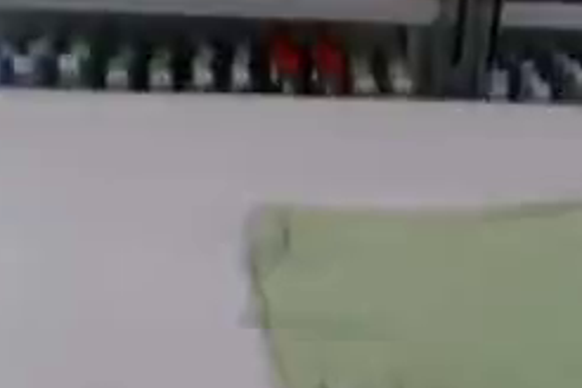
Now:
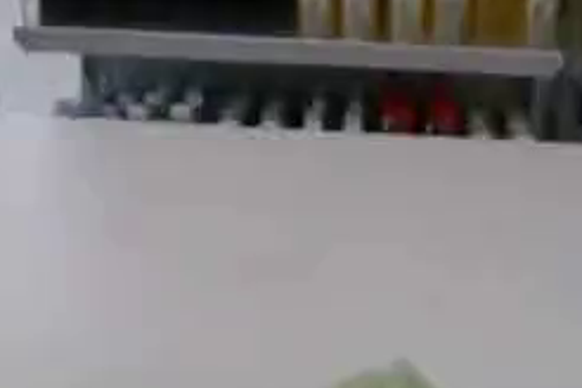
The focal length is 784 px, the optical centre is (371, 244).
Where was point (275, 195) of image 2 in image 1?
[208, 156]
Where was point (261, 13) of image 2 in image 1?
out of view
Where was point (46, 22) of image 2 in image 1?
out of view
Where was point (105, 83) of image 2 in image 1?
out of view
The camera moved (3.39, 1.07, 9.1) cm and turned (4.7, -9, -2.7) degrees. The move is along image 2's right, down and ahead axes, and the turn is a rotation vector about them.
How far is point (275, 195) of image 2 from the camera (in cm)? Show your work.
Same point in image 1: (208, 156)
Lens distortion: small
With the camera's turn undone = (208, 156) rotated by (-4.7, 9, 2.7) degrees = (337, 217)
Parallax in x = 337 − 275 = 62 px
Pixels from centre = 337 − 371 = -34 px
Depth = (focal length × move right − pixels from centre × move ahead) ÷ parallax = (784 × 3.39 − (-34) × 9.1) ÷ 62 = (2657.76 − (-309.4)) ÷ 62 = 2967.16 ÷ 62 = 47.9 cm
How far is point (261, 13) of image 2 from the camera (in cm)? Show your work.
Same point in image 1: out of view, so can't triangulate
Depth by eye ≈ 127.7 cm
